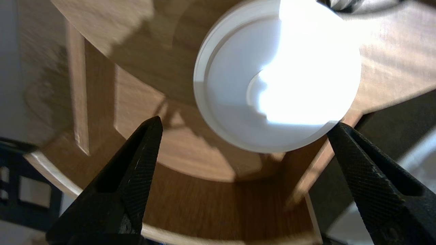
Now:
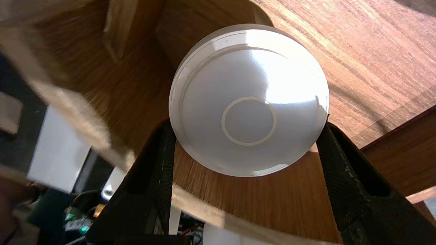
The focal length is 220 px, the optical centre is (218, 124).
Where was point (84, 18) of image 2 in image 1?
[66, 139]
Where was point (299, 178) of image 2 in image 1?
[227, 202]
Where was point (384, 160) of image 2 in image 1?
[283, 176]
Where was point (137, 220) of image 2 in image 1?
on the gripper
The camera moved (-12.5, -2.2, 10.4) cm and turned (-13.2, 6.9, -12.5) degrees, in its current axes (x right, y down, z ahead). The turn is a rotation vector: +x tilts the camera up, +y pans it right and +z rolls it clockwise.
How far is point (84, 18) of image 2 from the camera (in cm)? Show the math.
Match in image 1: (66, 139)
Lens distortion: small
Without the rotation = (66, 139) rotated by (13.2, -6.9, 12.5) degrees = (24, 46)
Parallax in x = 24 - 84 = -60 px
Pixels from centre = 24 - 218 = -194 px
Depth = (focal length · move right - pixels from centre · move ahead) / parallax = (220 · (-12.5) - (-194) · 10.4) / (-60) = (-2750 - (-2017.6)) / (-60) = -732.4 / (-60) = 12.2 cm
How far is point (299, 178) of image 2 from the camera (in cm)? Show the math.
Match in image 1: (227, 202)
Lens distortion: small
Without the rotation = (227, 202) rotated by (13.2, -6.9, 12.5) degrees = (190, 146)
Parallax in x = 190 - 299 = -109 px
Pixels from centre = 190 - 218 = -28 px
Depth = (focal length · move right - pixels from centre · move ahead) / parallax = (220 · (-12.5) - (-28) · 10.4) / (-109) = (-2750 - (-291.2)) / (-109) = -2458.8 / (-109) = 22.6 cm
